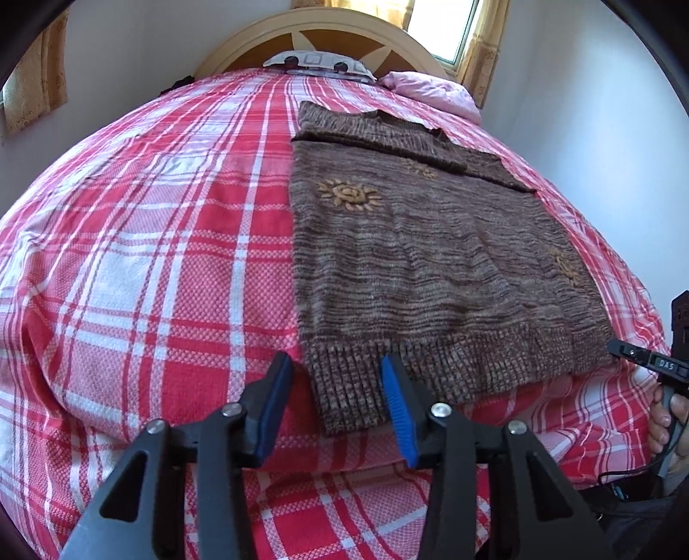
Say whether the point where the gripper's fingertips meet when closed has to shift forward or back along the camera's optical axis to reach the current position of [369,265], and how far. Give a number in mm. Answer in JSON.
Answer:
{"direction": "forward", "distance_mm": 32}

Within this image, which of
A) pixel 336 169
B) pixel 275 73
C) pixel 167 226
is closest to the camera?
pixel 167 226

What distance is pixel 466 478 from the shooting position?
4.5cm

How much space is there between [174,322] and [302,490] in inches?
4.96

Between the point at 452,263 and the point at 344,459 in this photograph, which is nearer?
the point at 344,459

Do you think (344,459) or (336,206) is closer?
(344,459)

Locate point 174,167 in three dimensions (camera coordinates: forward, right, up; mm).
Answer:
(212, -167, 130)

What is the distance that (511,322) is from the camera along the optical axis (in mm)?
155

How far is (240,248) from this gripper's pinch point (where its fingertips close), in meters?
0.090

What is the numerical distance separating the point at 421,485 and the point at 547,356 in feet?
0.435

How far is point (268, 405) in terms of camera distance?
0.258 ft

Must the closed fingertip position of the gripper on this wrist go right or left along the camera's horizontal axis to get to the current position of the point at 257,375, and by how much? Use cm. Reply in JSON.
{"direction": "left", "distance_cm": 3.5}

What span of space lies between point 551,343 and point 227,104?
0.653m

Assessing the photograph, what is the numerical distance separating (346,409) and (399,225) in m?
0.142

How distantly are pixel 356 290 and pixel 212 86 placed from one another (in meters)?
0.997

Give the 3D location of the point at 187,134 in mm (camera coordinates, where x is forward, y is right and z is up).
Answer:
(286, -216, 230)

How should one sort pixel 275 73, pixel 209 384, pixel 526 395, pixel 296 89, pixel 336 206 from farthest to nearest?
pixel 275 73
pixel 296 89
pixel 336 206
pixel 526 395
pixel 209 384

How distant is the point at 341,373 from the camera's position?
0.117 metres

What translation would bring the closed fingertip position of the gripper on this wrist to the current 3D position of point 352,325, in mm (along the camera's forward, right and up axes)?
(4, 8, 19)

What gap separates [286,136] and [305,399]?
1.092 ft

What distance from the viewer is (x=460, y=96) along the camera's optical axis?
3.652ft

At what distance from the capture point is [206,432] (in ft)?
0.206

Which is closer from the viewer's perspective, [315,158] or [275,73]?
[315,158]

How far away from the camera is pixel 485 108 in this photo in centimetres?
148.5

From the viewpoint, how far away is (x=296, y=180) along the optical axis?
8.43 inches

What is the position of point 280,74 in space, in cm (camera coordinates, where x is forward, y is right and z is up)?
(98.5, -28.7, 112.5)

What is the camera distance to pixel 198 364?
0.350 ft
